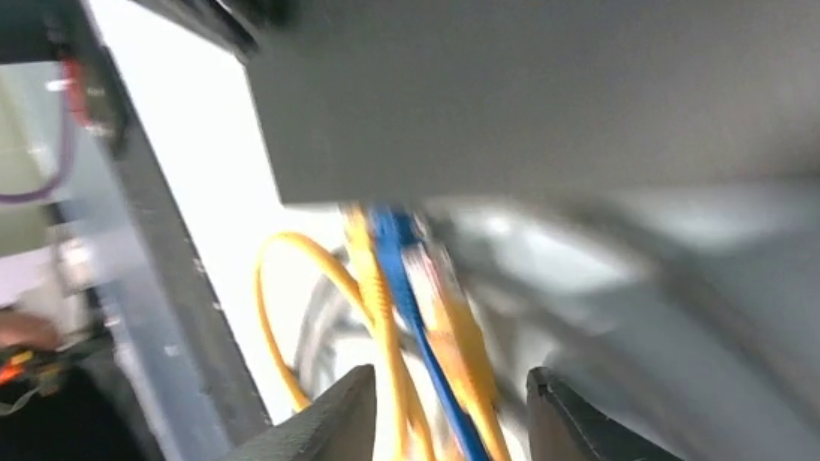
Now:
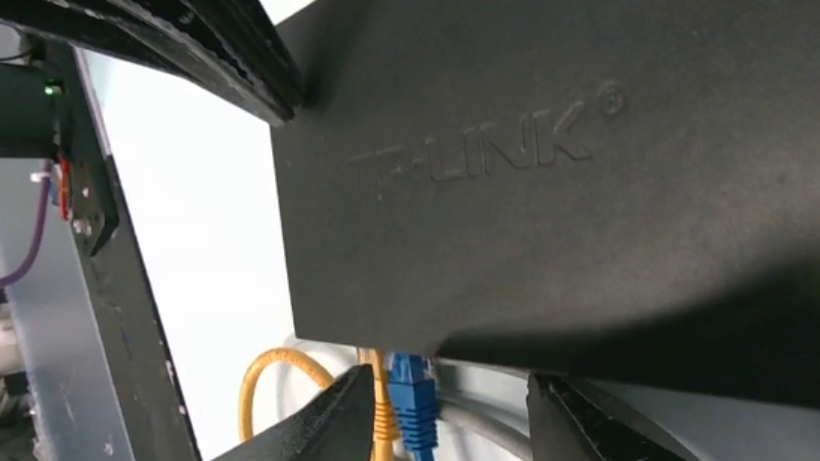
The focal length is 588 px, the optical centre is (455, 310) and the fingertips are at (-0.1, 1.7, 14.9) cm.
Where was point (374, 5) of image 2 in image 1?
out of view
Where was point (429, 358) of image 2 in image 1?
[414, 210]
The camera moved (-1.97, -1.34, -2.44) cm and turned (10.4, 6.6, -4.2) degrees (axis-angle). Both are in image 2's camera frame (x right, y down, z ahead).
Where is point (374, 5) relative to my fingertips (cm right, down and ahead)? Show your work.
Match in image 1: out of view, so can't triangulate
Estimated depth ≈ 15.5 cm
Right of the camera = (x − centre x) × depth ÷ focal length = (374 − 455) × 15.5 ÷ 588 = -2.1 cm
Down from the camera = (y − centre y) × depth ÷ focal length = (5 − 310) × 15.5 ÷ 588 = -8.0 cm
From the fingertips = (right, down, depth) − fingertips = (-2.1, -8.0, 15.5) − (-0.1, 1.7, 14.9) = (-2.0, -9.7, 0.6) cm
If I closed now, would that point be between the fingertips? no
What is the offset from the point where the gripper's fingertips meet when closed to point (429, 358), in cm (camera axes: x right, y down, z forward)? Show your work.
Match in image 1: (414, 210)
Lens distortion: small
With the camera's turn undone = (414, 210) rotated by (-10.4, -6.6, 4.2) degrees = (350, 312)
Disparity in x = 350 − 429 = -79 px
Pixels from centre = 350 − 455 = -105 px
Depth = (focal length × move right − pixels from centre × move ahead) ÷ disparity = (588 × (-1.97) − (-105) × (-2.44)) ÷ (-79) = (-1158.36 − 256.2) ÷ (-79) = -1414.56 ÷ (-79) = 17.9 cm
Right of the camera = (x − centre x) × depth ÷ focal length = (429 − 455) × 17.9 ÷ 588 = -0.8 cm
Down from the camera = (y − centre y) × depth ÷ focal length = (358 − 310) × 17.9 ÷ 588 = 1.5 cm
From the fingertips = (right, down, depth) − fingertips = (-0.8, 1.5, 17.9) − (-0.1, 1.7, 14.9) = (-0.7, -0.2, 3.0) cm
If I closed now, would that point be between the fingertips? no
